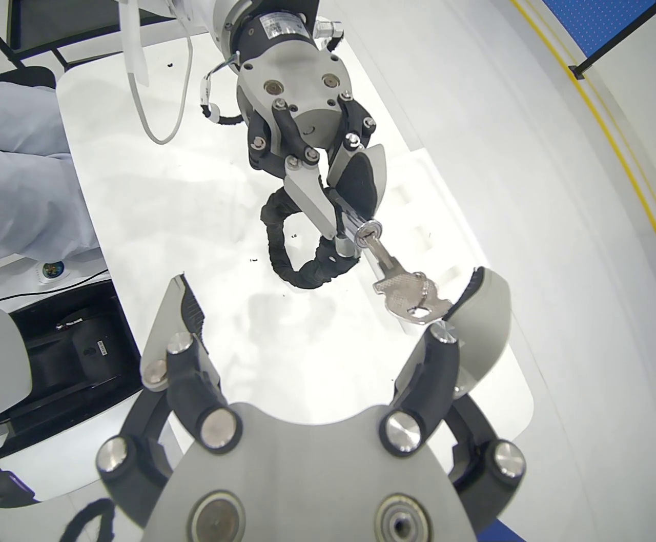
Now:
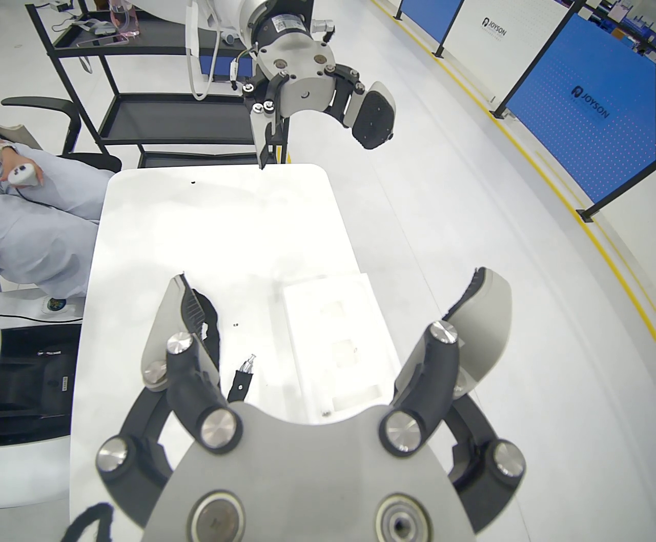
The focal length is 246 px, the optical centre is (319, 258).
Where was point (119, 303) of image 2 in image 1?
[145, 242]
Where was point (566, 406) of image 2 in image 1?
[562, 261]
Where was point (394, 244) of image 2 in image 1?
[394, 127]
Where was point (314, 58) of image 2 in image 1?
moved
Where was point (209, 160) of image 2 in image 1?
hidden
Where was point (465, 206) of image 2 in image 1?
[461, 71]
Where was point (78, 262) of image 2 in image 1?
[59, 210]
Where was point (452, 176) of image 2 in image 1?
[444, 34]
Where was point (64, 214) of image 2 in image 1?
[14, 155]
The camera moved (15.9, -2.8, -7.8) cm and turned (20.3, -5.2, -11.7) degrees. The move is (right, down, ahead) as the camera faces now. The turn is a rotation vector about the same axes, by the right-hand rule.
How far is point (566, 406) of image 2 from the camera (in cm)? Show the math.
Match in image 1: (562, 261)
Lens distortion: too large to triangulate
Depth ~ 113.3 cm
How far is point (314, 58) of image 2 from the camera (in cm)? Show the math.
Match in image 1: it moved, so can't triangulate
Depth ~ 23.2 cm
